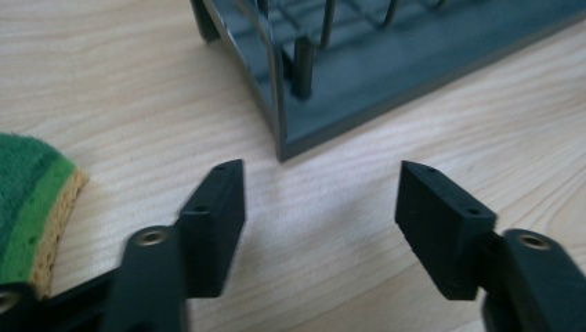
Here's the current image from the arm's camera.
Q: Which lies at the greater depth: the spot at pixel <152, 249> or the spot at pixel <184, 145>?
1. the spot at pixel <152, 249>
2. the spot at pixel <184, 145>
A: 2
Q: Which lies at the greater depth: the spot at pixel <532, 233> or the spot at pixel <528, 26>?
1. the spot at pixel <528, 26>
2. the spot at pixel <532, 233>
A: 1
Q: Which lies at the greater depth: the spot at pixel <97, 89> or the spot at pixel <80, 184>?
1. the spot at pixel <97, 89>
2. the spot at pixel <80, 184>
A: 1
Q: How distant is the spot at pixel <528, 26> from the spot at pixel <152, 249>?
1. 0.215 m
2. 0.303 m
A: 1
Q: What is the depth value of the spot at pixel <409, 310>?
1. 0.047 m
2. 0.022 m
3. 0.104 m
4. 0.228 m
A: 3
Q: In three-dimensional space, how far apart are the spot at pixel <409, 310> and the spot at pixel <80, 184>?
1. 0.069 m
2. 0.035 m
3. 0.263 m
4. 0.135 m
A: 4
